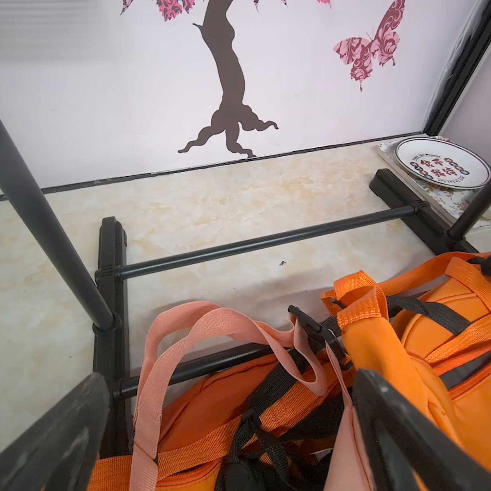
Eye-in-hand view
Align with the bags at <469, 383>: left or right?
right
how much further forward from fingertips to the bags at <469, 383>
12.8 cm
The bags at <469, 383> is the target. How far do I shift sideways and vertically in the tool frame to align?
right 25.3 cm; down 17.0 cm
